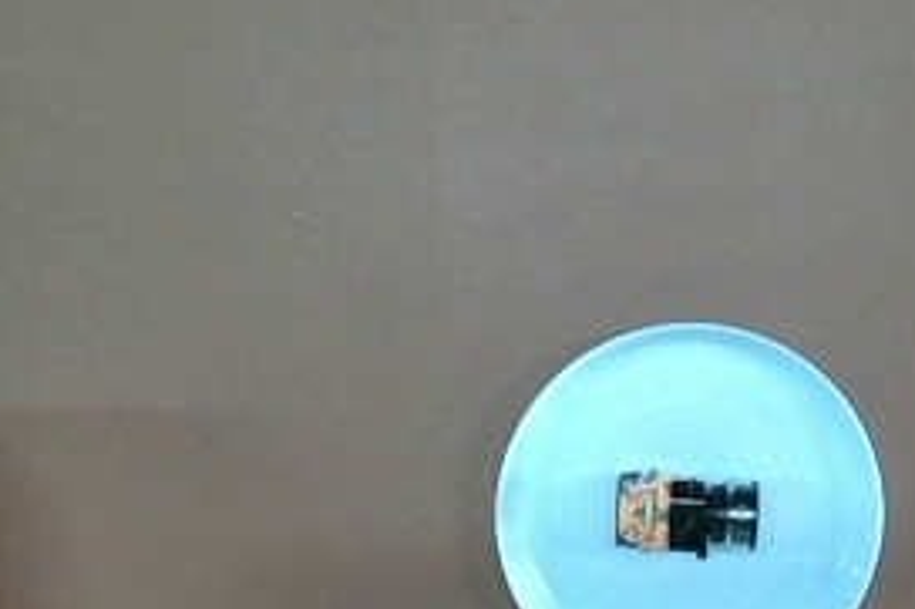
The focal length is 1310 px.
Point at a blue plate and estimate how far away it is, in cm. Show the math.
Location: (691, 402)
Endpoints: (518, 428), (858, 598)
Size in the image = sqrt((858 - 518)**2 + (598 - 428)**2) = 380 px
True size ~ 18.2 cm
Distance = focal length * true size / size in the image = 1310 * 18.2 / 380 = 62.7 cm
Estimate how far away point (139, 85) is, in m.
0.612
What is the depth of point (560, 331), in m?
0.626
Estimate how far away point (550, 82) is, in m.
0.611
